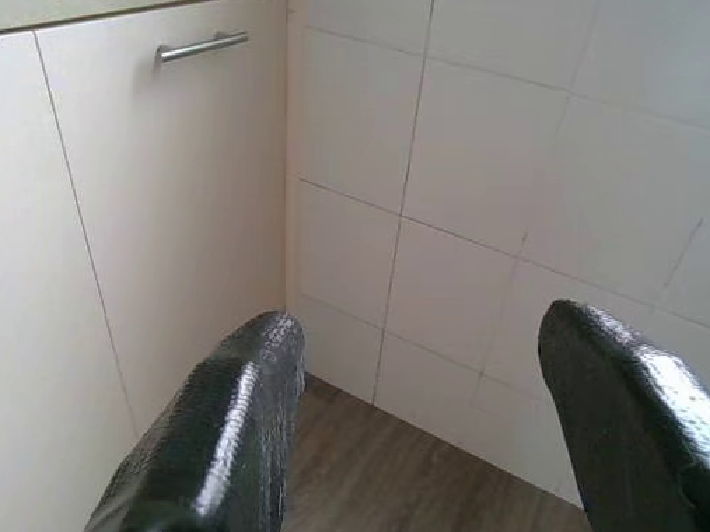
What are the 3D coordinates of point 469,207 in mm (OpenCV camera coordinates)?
(169, -85, 830)

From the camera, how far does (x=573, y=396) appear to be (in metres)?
0.087

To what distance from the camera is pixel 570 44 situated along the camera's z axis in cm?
66.0

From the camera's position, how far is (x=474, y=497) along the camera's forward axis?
100.0cm

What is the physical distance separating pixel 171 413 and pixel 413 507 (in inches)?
39.50

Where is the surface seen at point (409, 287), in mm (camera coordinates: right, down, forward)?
(93, 37, 952)

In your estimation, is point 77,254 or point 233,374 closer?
point 233,374

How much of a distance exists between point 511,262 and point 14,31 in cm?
65.1

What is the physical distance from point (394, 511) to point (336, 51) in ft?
2.464

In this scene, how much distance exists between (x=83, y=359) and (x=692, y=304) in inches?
30.89

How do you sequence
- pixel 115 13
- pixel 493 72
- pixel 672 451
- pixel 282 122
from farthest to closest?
pixel 282 122
pixel 493 72
pixel 115 13
pixel 672 451

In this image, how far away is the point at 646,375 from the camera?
0.221 feet

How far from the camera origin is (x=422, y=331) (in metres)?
0.984

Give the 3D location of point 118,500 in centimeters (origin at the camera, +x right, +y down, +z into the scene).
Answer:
(-2.3, 2.3, 5.6)

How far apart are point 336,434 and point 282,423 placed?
104.6 cm

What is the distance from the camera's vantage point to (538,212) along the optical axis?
2.552 feet

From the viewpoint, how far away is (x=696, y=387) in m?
0.065

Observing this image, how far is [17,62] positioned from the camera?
0.532m

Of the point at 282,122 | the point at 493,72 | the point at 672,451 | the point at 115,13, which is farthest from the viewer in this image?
the point at 282,122

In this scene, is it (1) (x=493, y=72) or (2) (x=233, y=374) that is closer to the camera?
(2) (x=233, y=374)

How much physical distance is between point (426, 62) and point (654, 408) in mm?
761

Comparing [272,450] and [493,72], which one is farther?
[493,72]

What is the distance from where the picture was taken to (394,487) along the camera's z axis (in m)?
1.003
